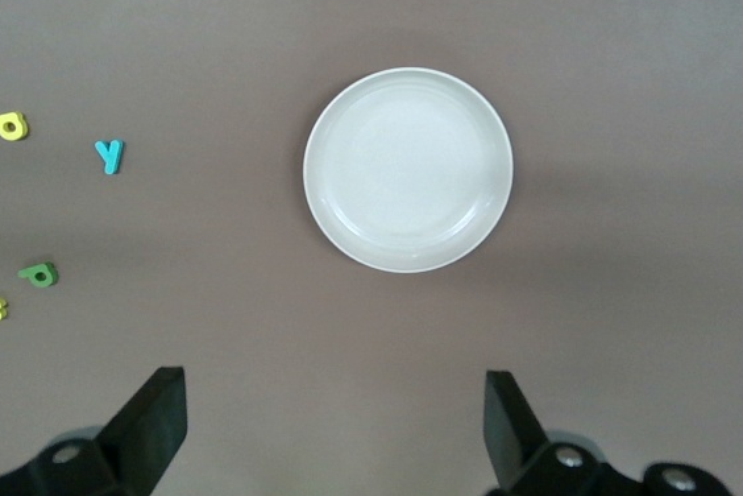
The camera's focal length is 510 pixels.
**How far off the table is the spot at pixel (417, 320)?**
about 0.0 centimetres

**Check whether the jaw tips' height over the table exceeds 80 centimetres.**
no

